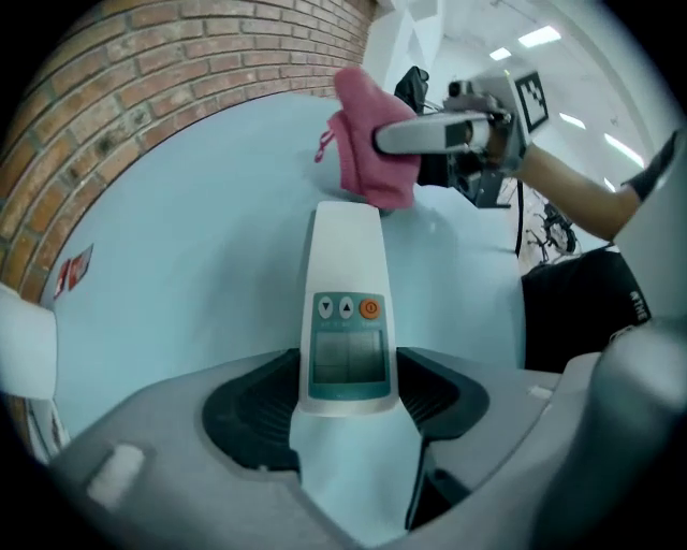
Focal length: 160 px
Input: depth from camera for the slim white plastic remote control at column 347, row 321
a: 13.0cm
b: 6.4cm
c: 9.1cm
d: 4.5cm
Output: c
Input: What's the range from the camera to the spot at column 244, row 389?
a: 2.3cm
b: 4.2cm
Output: b
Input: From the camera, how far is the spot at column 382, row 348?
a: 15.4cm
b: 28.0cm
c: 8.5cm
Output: c
